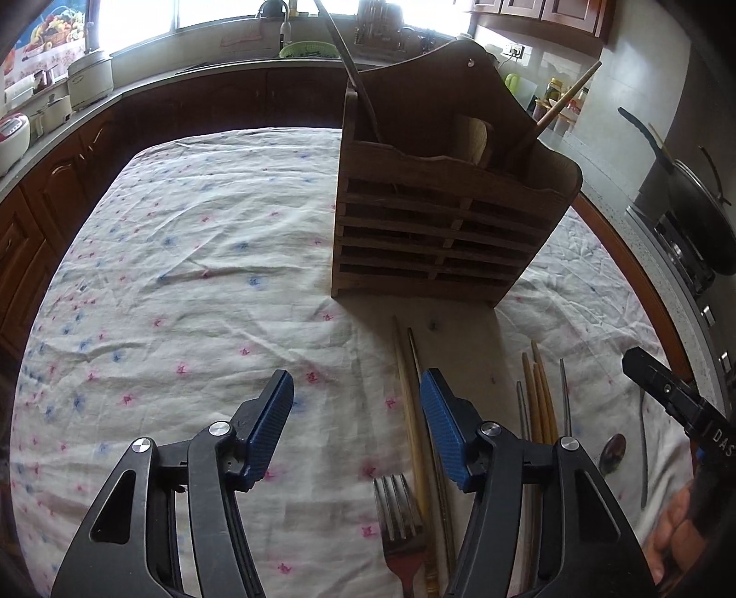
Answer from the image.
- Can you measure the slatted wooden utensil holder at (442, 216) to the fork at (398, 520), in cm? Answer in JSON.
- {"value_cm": 17.3}
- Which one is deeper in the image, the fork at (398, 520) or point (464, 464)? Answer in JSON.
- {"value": "fork at (398, 520)"}
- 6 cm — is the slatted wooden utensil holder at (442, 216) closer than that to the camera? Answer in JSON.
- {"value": false}
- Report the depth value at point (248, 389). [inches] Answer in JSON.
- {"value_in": 6.2}
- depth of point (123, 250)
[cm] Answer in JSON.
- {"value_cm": 20.7}
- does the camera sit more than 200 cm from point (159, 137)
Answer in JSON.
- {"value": false}
